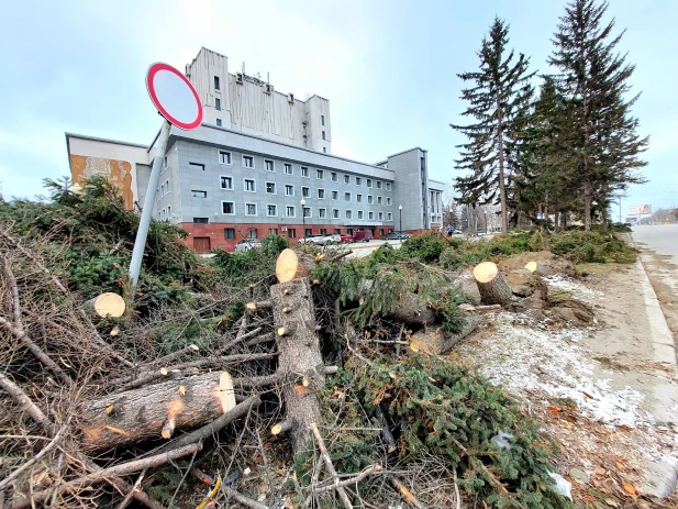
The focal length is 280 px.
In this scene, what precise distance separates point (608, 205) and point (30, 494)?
25.5 metres

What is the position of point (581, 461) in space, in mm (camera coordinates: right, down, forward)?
(1773, 1511, 2024)

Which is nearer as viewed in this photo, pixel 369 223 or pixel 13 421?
pixel 13 421

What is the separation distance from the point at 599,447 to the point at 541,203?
63.3 ft

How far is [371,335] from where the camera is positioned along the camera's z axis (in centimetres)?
326

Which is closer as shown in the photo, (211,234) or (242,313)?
(242,313)

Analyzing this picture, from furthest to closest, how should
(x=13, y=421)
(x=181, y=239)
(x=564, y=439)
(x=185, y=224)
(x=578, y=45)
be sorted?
(x=185, y=224) > (x=578, y=45) > (x=181, y=239) > (x=564, y=439) > (x=13, y=421)

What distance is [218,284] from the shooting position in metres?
4.39

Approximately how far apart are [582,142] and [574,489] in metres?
20.3

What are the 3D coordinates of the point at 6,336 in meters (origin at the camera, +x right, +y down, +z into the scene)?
(-2.47, 0.61, 2.04)

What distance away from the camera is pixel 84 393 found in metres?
1.99

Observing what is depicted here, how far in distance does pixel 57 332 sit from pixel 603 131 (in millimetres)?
22987

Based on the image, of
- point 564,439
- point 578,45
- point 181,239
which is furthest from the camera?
point 578,45

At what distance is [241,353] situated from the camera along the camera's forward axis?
2.79 metres

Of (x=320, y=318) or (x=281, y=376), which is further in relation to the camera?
(x=320, y=318)

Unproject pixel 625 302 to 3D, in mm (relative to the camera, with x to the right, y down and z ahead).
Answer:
(5477, 927, 5298)

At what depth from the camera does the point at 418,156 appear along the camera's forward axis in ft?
135

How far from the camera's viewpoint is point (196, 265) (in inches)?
203

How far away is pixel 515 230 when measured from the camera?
56.3ft

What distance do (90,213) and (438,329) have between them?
5.38 m

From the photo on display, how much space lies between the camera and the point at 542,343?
12.4 feet

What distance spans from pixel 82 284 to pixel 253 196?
27506mm

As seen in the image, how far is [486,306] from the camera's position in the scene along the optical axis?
4.85 meters
